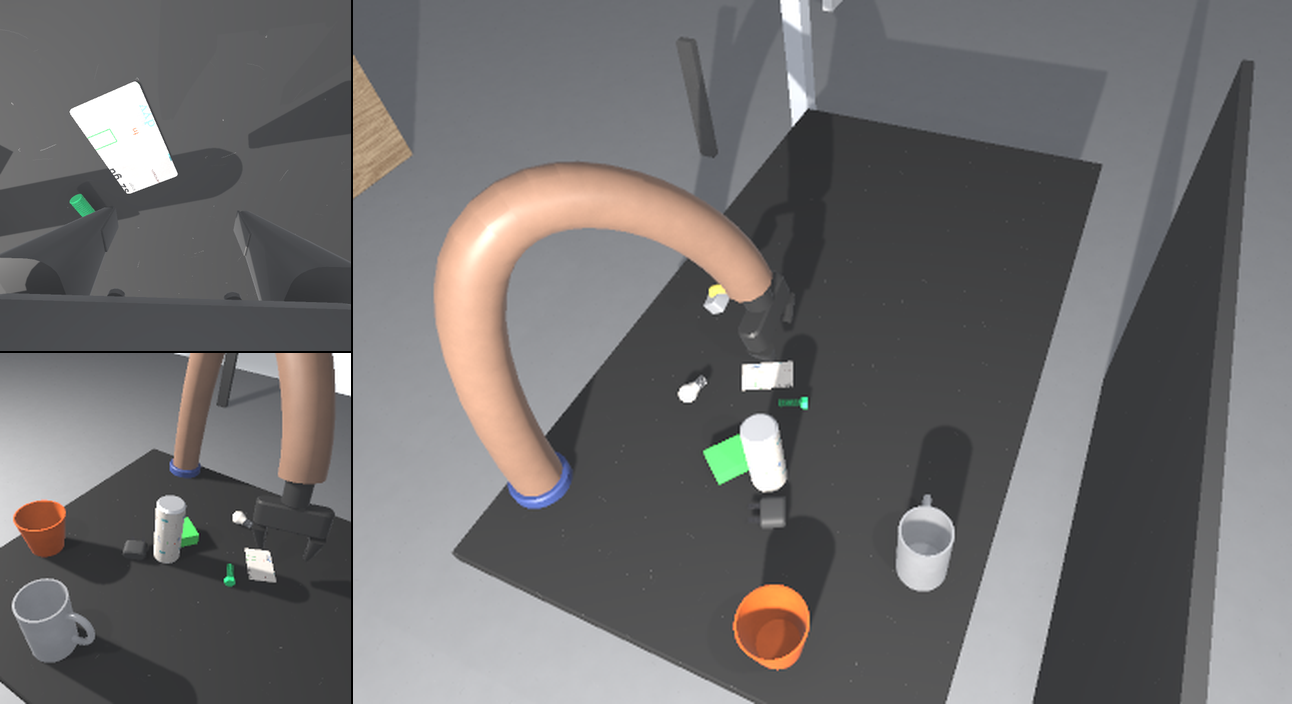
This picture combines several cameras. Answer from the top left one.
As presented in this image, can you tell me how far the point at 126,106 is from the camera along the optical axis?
12.8cm

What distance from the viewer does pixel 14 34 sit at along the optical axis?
0.10 metres

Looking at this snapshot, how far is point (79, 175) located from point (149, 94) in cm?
9.3

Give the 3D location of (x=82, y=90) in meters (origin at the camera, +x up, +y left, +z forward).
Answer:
(0.058, 0.064, 0.120)

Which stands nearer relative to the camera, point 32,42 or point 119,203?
point 32,42

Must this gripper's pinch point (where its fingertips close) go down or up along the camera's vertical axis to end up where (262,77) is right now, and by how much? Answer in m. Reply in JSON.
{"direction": "up", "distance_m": 0.099}

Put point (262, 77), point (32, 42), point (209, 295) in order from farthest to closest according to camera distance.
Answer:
point (209, 295)
point (262, 77)
point (32, 42)

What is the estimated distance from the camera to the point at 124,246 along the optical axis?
0.22 metres

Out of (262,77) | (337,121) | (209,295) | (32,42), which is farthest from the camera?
(209,295)

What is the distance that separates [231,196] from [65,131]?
6.60 inches

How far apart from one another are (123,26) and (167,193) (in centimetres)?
13.2

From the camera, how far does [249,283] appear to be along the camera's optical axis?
32.3cm

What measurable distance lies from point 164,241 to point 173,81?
0.18m

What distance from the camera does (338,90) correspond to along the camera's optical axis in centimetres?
14.2

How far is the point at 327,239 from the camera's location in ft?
0.89

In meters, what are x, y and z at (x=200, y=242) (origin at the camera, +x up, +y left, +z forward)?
(-0.090, -0.034, 0.234)

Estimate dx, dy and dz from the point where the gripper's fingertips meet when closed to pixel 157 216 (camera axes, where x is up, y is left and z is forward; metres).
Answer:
(-0.020, 0.020, 0.089)

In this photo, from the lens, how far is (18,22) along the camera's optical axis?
3.85 inches

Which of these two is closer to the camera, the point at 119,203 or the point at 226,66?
the point at 226,66

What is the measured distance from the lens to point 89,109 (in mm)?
126

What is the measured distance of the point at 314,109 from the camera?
14.9 cm

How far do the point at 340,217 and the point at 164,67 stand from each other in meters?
0.30

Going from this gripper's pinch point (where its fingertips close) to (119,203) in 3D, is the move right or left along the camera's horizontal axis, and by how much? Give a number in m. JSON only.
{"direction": "left", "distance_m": 0.057}

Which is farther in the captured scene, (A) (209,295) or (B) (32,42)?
(A) (209,295)

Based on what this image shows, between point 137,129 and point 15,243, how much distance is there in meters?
0.19

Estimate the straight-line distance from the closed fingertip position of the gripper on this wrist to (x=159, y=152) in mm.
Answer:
66

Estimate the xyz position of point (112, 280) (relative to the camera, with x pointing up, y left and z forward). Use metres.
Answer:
(-0.154, 0.093, 0.258)
